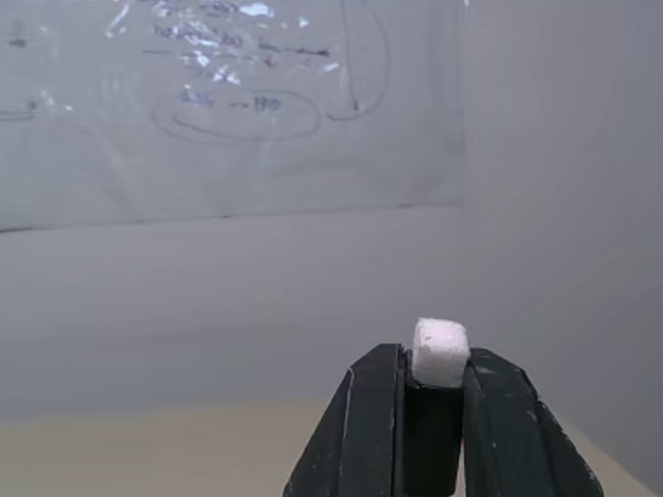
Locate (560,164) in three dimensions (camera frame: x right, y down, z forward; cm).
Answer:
(39.6, -14.3, 118.6)

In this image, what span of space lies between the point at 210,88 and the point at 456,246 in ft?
1.565

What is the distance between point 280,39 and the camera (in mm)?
1116

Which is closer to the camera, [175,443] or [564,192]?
[175,443]

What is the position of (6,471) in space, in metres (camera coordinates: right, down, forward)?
(-0.381, 0.262, 0.796)

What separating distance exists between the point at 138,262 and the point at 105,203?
10.5 cm

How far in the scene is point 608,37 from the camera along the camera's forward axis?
1.171 metres

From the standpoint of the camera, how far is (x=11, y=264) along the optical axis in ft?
3.605

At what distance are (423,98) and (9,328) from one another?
0.762m

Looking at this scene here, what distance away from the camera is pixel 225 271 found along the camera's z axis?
3.718 ft

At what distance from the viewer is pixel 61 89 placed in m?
1.092

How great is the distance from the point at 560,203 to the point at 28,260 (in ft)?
2.906

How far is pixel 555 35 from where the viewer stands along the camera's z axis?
1.161 m

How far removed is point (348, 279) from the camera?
1158 mm

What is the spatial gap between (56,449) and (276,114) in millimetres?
595

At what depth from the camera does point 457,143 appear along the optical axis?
116.0 centimetres

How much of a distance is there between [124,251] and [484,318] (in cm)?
61.4

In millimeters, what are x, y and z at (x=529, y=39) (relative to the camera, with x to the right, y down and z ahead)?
(328, -344, 1157)

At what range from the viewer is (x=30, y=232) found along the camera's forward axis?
1.098 m

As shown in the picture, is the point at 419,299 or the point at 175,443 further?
the point at 419,299
